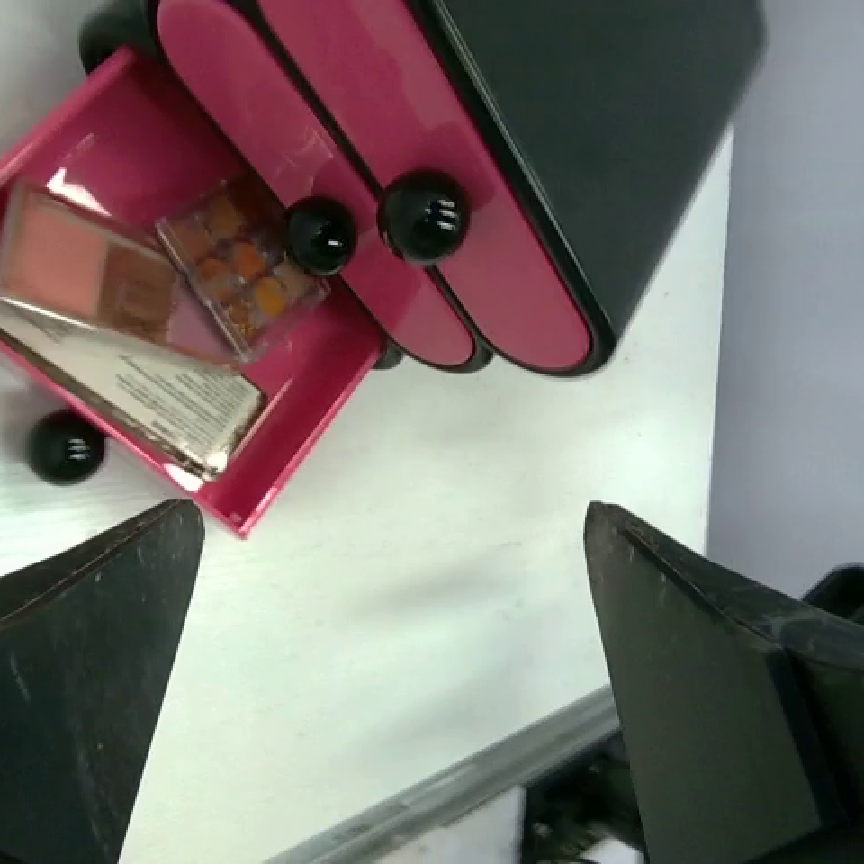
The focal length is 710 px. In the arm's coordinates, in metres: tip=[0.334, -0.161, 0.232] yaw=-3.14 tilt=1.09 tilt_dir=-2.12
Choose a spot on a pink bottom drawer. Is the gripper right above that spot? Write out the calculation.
Pink bottom drawer: pixel (130, 144)
Spot straight below the gripper: (76, 472)
Error right in the image ≈ 0.026 m
Error up in the image ≈ 0.139 m
Image right, in the arm's axes = (cos(yaw), sin(yaw)) = (cos(-3.14), sin(-3.14)) = (-1.000, -0.002)
Image up, in the arm's axes = (-sin(yaw), cos(yaw)) = (0.002, -1.000)
Move = error right · image right + error up · image up = 0.026 · (-1.000, -0.002) + 0.139 · (0.002, -1.000) = (-0.026, -0.139) m
Target = tip + move = (0.334, -0.161) + (-0.026, -0.139) = (0.308, -0.300) m
Distance to move = √((-0.026)² + (-0.139)²) = 0.141 m
Lined up (within 0.02 m)? 0.141 ≥ 0.02, so no
